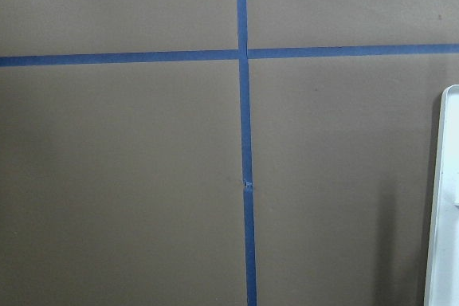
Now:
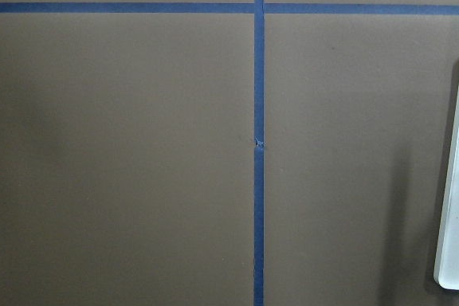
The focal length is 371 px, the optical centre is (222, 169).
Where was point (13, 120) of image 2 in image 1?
[8, 170]
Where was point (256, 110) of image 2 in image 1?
[244, 152]
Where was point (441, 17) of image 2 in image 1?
[419, 56]
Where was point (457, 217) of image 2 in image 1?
[444, 250]
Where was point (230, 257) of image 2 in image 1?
[224, 297]
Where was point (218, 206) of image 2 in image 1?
[210, 247]
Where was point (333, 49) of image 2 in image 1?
[316, 90]
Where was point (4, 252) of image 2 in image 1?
[1, 299]
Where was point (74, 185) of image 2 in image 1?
[69, 231]
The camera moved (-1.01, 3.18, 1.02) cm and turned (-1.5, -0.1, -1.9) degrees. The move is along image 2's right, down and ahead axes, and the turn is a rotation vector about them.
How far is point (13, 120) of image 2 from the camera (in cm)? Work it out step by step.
Same point in image 1: (8, 170)
Lens distortion: small
Corrected for the turn = (8, 170) rotated by (1.5, 0.1, 1.9) degrees = (9, 153)
Parallax in y = 153 − 120 = 33 px
Pixels from centre = 153 − 169 = -16 px
Depth = (focal length × move down − pixels from centre × move ahead) ÷ parallax = (371 × 3.18 − (-16) × 1.02) ÷ 33 = (1179.78 − (-16.32)) ÷ 33 = 1196.1 ÷ 33 = 36.2 cm
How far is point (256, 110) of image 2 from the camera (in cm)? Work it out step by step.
Same point in image 1: (244, 152)
Lens distortion: small
Corrected for the turn = (244, 152) rotated by (1.5, 0.1, 1.9) degrees = (245, 143)
Parallax in y = 143 − 110 = 33 px
Pixels from centre = 143 − 169 = -26 px
Depth = (focal length × move down − pixels from centre × move ahead) ÷ parallax = (371 × 3.18 − (-26) × 1.02) ÷ 33 = (1179.78 − (-26.52)) ÷ 33 = 1206.3 ÷ 33 = 36.6 cm
